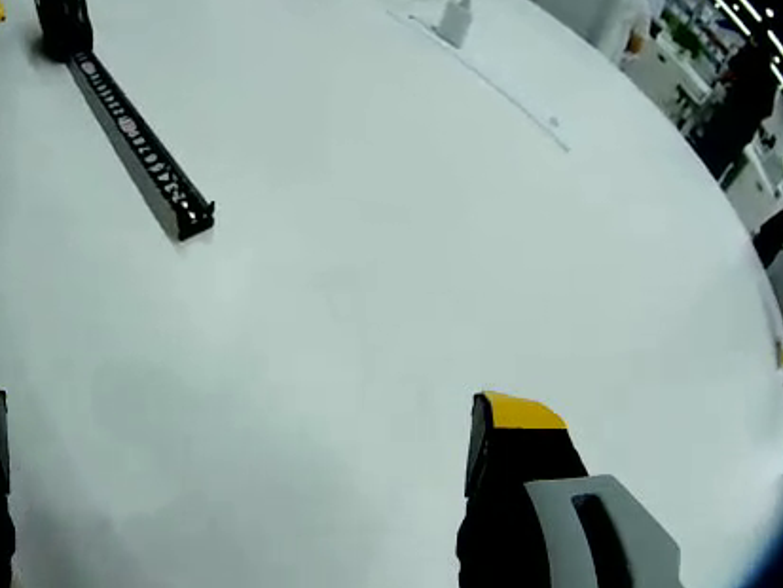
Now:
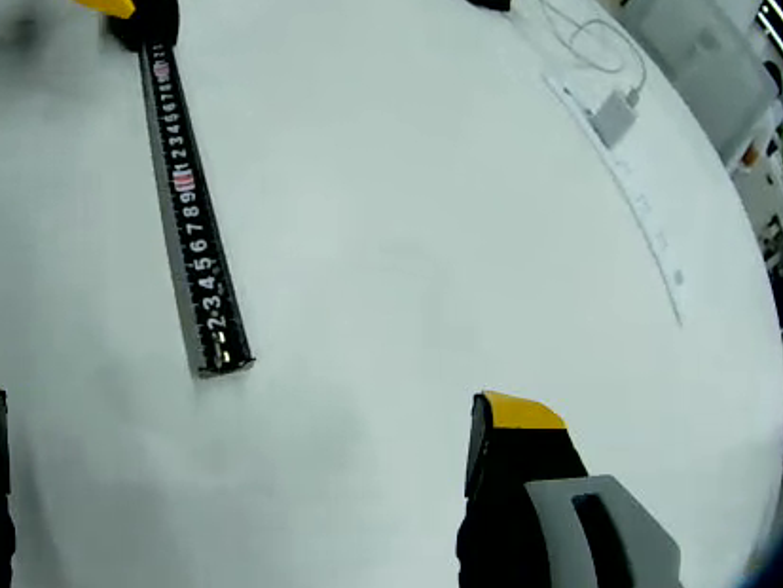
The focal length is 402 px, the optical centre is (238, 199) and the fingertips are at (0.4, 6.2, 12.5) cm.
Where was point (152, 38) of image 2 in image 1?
[74, 50]
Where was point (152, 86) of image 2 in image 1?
[87, 81]
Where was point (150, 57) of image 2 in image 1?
[77, 62]
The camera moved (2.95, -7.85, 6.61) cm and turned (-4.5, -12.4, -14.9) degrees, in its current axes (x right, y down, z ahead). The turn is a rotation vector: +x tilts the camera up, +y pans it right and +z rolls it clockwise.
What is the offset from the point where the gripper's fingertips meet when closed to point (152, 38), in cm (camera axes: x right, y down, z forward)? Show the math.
Match in image 1: (74, 50)
Lens distortion: too large to triangulate
Depth ~ 28.3 cm
Right of the camera ~ -6.5 cm
Down from the camera ~ -12.2 cm
Offset = (right, down, depth) - fingertips = (-6.5, -12.2, 28.3) - (0.4, 6.2, 12.5) = (-6.9, -18.4, 15.8) cm
Between the fingers? no
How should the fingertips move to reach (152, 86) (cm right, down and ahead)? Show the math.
Match in image 1: (87, 81)
Lens distortion: too large to triangulate
Depth ~ 25.6 cm
Right of the camera ~ -5.7 cm
Down from the camera ~ -7.5 cm
Offset = (right, down, depth) - fingertips = (-5.7, -7.5, 25.6) - (0.4, 6.2, 12.5) = (-6.1, -13.7, 13.1) cm
Between the fingers? no
